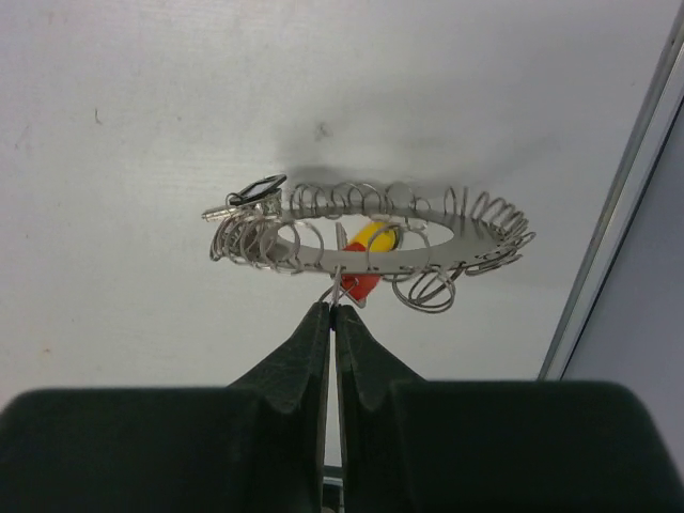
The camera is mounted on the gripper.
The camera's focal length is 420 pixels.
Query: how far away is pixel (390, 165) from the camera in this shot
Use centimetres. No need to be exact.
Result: 27 centimetres
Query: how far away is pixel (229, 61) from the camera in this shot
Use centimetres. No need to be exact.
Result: 25 centimetres
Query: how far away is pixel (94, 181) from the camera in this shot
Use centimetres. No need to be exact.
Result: 29 centimetres
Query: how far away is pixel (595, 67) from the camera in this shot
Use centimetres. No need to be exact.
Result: 23 centimetres
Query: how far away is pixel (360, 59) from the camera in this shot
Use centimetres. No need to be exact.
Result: 24 centimetres
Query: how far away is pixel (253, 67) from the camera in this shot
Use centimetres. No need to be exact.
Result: 25 centimetres
